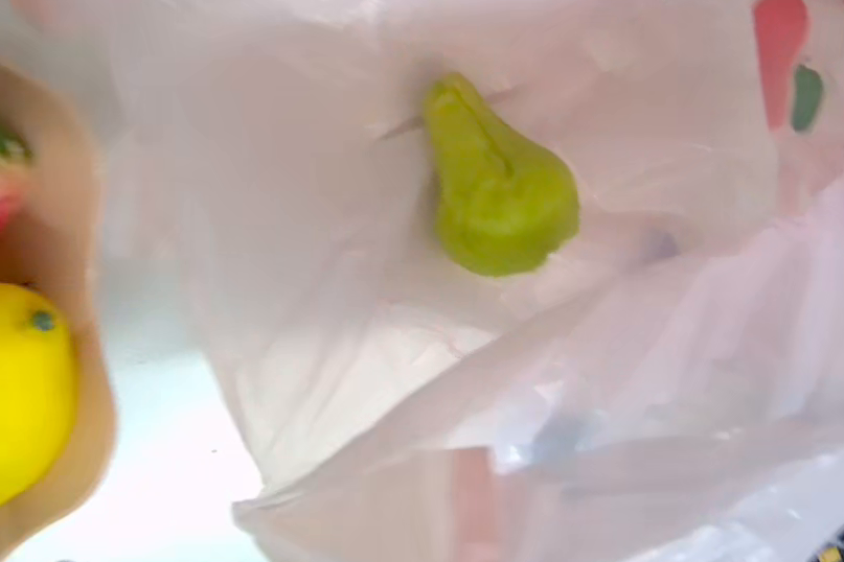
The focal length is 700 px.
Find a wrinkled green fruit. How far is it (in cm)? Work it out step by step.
Position in the image: (504, 183)
Edge pixels: (437, 237), (523, 137)
Size in the image = sqrt((523 - 437)^2 + (237 - 137)^2) = 132 px
True size: about 5.5 cm
Distance = focal length * true size / size in the image = 700 * 5.5 / 132 = 29.2 cm
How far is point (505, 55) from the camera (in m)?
0.349
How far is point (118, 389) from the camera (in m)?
0.286
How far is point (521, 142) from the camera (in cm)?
30.5
